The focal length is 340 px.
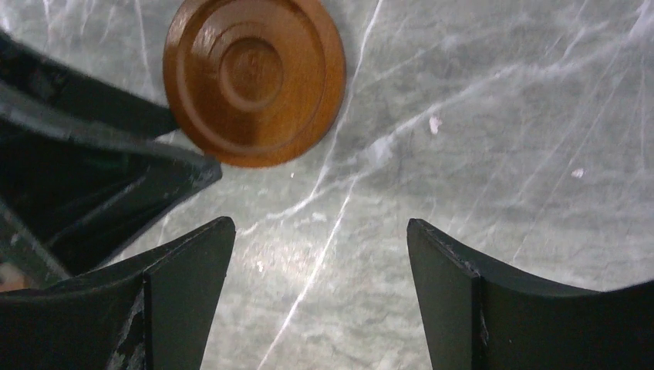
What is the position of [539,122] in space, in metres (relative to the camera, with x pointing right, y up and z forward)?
(0.106, 0.031, 0.171)

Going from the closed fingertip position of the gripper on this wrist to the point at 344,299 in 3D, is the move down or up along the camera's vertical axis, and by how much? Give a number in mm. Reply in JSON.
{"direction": "down", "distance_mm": 55}

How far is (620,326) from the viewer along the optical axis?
4.3 cm

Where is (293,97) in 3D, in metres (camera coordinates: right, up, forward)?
(-0.022, 0.048, 0.188)

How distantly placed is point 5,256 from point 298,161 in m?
0.133

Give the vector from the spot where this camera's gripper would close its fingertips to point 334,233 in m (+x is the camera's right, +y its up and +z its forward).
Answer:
(0.006, -0.012, 0.057)

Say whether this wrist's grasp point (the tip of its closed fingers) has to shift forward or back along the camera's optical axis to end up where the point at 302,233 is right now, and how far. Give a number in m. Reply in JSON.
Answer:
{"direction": "forward", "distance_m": 0.061}

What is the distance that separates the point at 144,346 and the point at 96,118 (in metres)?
0.145

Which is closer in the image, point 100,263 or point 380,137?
point 100,263

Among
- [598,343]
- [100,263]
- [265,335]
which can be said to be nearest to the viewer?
[598,343]

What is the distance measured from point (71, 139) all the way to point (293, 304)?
6.23 inches

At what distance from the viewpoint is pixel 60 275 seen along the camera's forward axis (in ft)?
0.400

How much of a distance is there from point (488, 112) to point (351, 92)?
0.074 meters

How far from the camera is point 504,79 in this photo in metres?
0.171

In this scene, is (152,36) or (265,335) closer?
(152,36)

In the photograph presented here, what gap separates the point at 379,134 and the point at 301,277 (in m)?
0.104

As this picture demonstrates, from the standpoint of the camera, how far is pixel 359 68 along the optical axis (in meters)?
0.185

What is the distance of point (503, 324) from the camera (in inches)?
2.56

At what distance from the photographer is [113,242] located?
0.139m

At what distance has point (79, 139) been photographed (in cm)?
11.2

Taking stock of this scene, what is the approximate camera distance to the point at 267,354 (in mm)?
233

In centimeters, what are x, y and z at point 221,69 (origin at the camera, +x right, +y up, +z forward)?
(-6.5, 6.6, 19.4)

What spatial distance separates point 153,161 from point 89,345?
0.094 meters

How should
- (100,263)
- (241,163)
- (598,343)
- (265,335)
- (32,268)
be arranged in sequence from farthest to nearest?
(265,335)
(241,163)
(100,263)
(32,268)
(598,343)

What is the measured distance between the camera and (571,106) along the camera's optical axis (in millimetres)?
167

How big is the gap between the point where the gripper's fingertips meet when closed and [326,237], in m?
0.060

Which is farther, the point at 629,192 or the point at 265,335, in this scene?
the point at 265,335
